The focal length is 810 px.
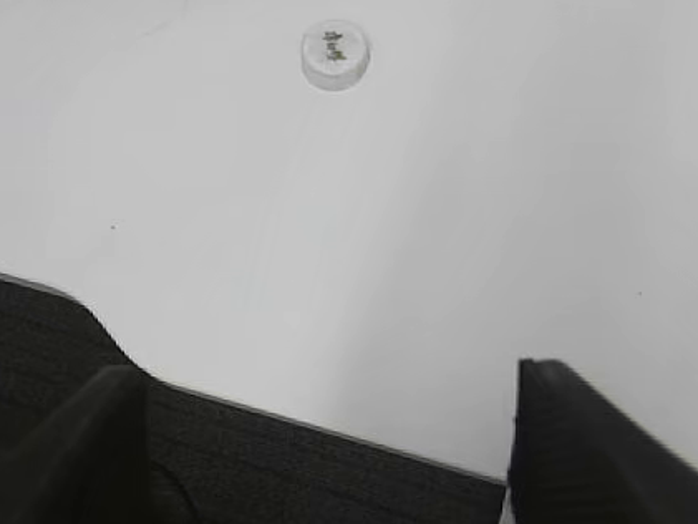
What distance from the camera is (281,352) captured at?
32.2 centimetres

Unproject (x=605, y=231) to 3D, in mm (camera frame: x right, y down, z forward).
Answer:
(104, -12, 331)

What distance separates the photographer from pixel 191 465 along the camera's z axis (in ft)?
3.730

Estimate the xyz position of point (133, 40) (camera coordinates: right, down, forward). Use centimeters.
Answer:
(-9.8, -10.0, 36.8)

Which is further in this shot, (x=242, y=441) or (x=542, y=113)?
(x=242, y=441)

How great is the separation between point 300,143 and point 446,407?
12.7cm

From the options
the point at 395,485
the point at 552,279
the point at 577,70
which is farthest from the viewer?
the point at 395,485

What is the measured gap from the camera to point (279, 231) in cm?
33.7

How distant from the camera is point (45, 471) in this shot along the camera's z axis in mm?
87

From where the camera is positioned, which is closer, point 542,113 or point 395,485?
point 542,113

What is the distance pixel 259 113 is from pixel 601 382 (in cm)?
18.0

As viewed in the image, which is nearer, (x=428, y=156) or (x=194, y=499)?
(x=428, y=156)

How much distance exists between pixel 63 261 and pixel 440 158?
16.3cm

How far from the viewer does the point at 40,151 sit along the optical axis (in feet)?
1.156

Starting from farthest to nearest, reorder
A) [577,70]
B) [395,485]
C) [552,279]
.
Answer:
[395,485], [577,70], [552,279]

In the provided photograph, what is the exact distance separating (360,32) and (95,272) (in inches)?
6.12

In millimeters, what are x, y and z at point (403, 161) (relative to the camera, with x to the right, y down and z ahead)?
(23, -43, 344)

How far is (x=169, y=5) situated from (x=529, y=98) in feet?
0.552

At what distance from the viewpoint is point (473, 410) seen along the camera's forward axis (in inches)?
12.25

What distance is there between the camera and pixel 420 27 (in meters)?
0.365

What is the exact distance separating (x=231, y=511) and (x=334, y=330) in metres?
0.867

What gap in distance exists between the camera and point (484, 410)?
1.020 feet

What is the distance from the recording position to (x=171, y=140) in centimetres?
35.2
